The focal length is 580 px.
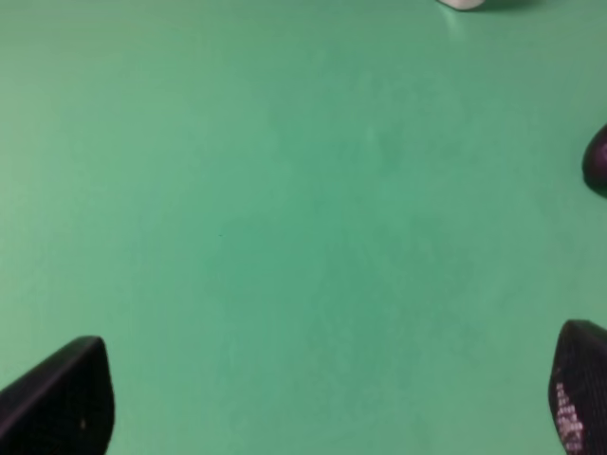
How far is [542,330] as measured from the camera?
14.08 inches

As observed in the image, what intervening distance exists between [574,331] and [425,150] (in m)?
0.328

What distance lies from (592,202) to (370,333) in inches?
7.16

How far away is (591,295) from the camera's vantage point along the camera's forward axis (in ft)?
1.209

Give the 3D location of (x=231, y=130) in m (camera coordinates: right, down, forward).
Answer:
(-0.052, -0.069, 0.423)

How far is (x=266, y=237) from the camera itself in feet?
1.261

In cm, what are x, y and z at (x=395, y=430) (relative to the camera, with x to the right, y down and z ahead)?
(5.3, 11.8, 33.0)

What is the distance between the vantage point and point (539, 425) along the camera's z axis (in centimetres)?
33.3

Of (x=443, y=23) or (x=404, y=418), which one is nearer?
(x=404, y=418)

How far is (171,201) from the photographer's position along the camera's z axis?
1.299 feet

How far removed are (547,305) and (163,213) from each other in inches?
10.08

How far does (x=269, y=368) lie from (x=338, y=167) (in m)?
0.149

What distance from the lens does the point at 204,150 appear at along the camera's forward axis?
41.5cm

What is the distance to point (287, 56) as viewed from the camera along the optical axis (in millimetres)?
455

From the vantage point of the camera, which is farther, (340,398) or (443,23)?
(443,23)

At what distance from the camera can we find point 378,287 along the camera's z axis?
1.210 feet
